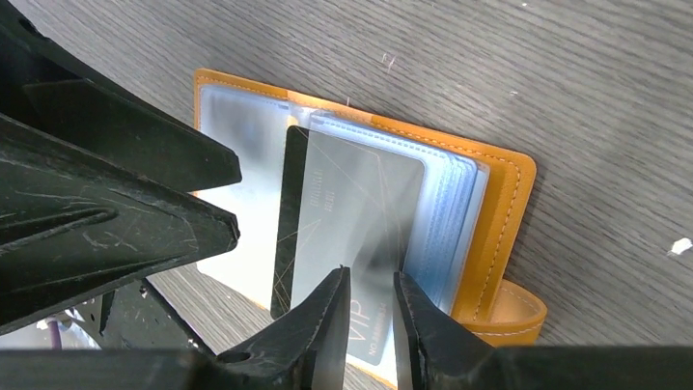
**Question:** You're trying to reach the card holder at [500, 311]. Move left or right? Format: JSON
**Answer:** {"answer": "right"}

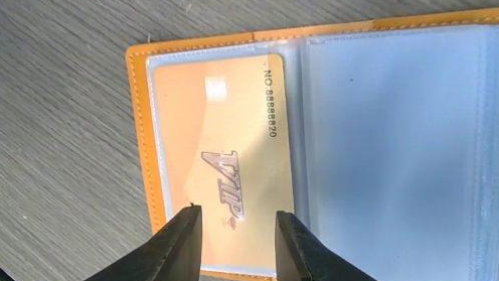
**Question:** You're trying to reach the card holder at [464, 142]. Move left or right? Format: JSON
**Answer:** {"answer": "right"}

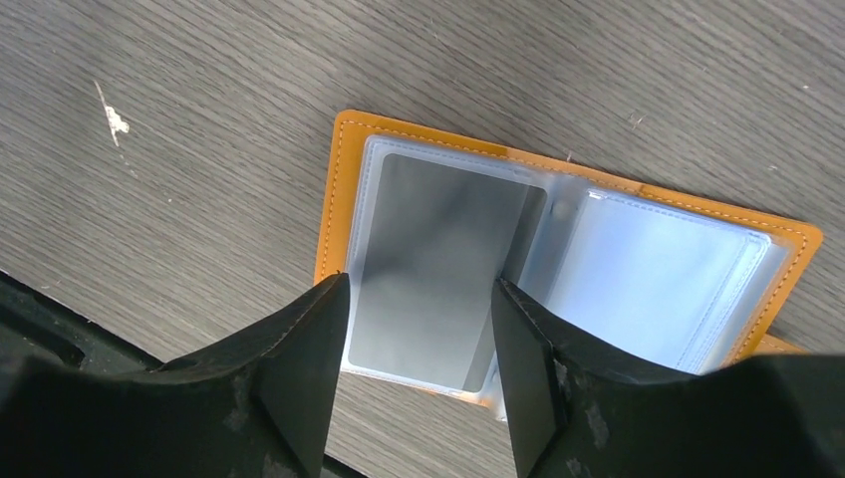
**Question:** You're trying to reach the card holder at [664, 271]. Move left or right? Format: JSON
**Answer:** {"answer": "right"}

